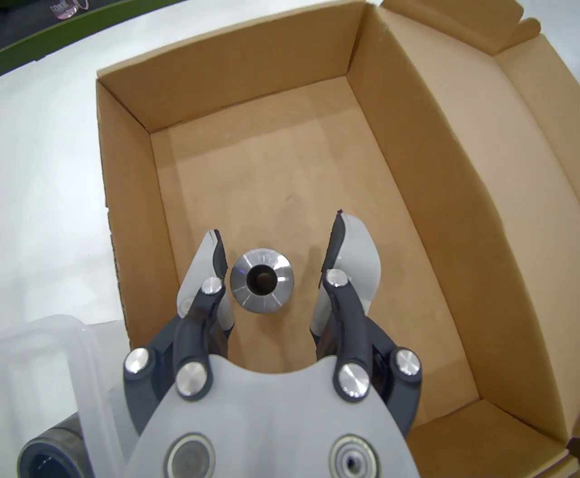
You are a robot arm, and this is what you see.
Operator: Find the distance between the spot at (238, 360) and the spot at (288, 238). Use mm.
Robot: 101 mm
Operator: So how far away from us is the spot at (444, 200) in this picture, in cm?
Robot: 14.3 cm
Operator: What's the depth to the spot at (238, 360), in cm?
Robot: 16.1 cm
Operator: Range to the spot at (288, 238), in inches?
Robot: 7.0 in
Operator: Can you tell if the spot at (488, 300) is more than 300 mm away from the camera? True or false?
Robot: False
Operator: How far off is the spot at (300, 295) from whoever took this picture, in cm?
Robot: 16.9 cm
